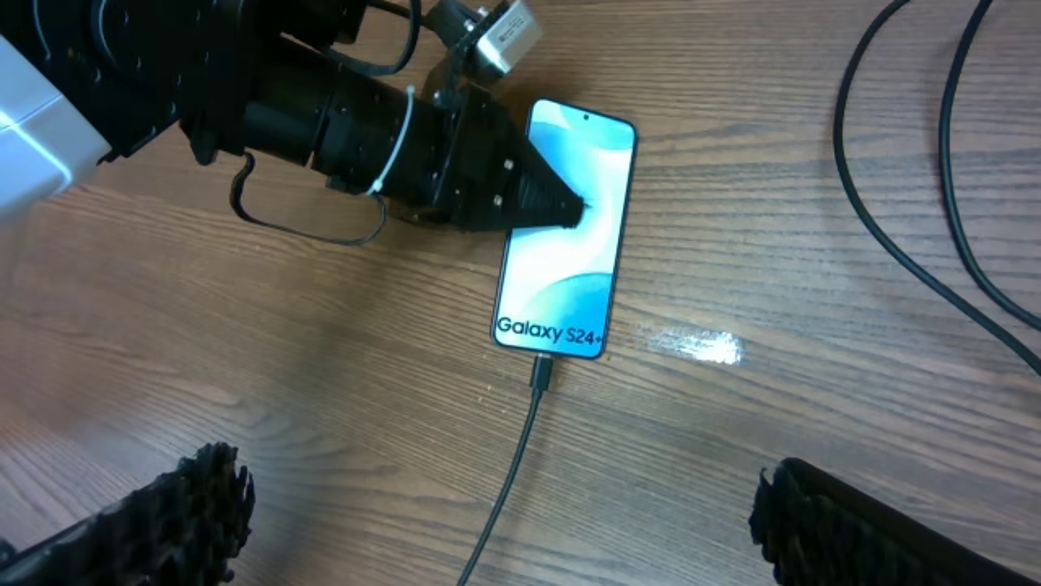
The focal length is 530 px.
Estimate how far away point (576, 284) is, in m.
0.340
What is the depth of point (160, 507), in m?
0.072
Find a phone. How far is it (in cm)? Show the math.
Position in the image: (550, 319)
Opposite edges: (545, 351), (587, 111)
Size in the image = √((587 - 545)² + (351 - 111)²) = 244 px
True size ≈ 15.8 cm
Distance = focal length × true size / size in the image = 530 × 15.8 / 244 = 34.3 cm
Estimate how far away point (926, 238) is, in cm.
28.3
